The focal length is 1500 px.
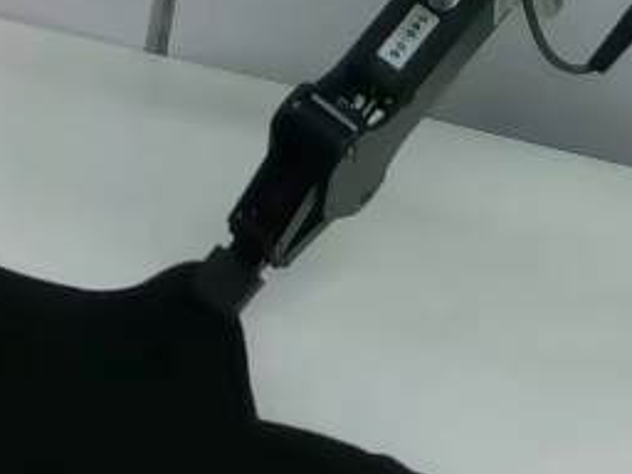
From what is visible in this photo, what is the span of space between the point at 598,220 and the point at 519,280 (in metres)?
0.094

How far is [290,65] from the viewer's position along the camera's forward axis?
76.8 centimetres

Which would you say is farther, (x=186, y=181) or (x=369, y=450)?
(x=186, y=181)

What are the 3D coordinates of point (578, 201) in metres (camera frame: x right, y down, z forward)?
(0.120, -0.016, 0.688)

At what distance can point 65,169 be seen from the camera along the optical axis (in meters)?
0.601

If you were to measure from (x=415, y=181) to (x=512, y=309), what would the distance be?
0.119m

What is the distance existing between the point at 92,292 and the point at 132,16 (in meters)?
0.298

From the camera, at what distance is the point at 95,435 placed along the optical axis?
418 millimetres

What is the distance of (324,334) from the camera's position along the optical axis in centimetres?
51.4

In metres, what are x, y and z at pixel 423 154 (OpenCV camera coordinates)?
(0.050, -0.039, 0.702)

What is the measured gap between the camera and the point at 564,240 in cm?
63.9

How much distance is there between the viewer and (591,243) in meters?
0.642

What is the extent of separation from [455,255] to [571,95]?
7.70 inches

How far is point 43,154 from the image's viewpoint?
61.0 centimetres

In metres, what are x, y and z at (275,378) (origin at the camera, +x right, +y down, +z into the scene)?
(-0.013, 0.045, 0.480)

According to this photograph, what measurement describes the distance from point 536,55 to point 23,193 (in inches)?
11.81

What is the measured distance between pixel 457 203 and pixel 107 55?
20.3 cm

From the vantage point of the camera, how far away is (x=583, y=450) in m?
0.479

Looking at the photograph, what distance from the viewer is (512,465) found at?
0.462 metres

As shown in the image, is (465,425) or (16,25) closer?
(465,425)
